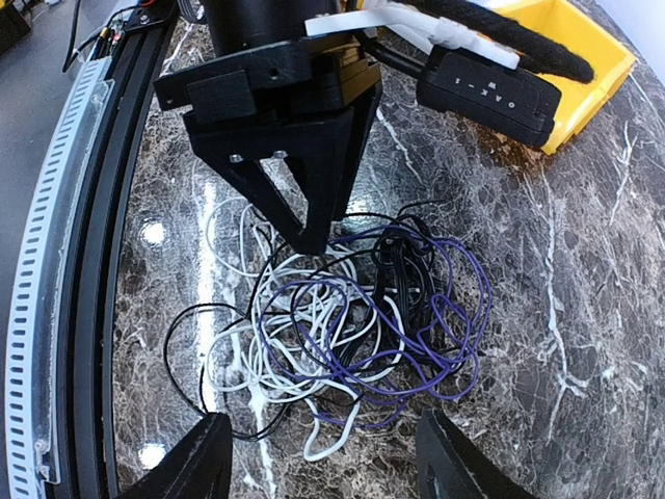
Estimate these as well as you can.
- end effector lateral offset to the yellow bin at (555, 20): right: 26 cm
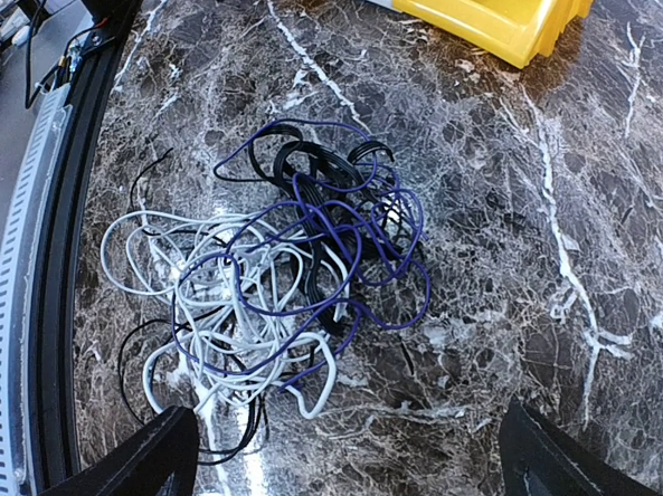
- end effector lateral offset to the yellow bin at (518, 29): right: 11 cm
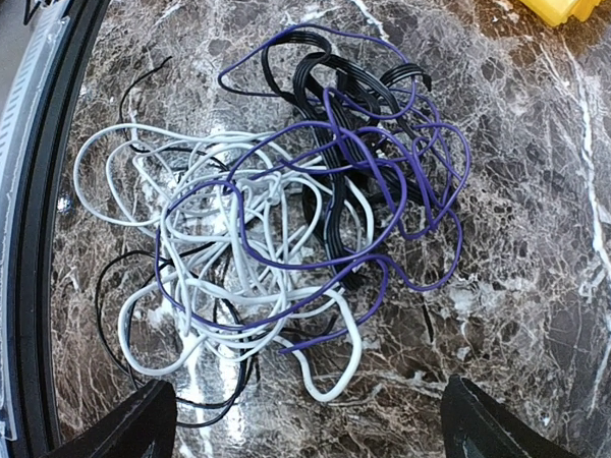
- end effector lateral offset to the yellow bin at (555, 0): right: 14 cm
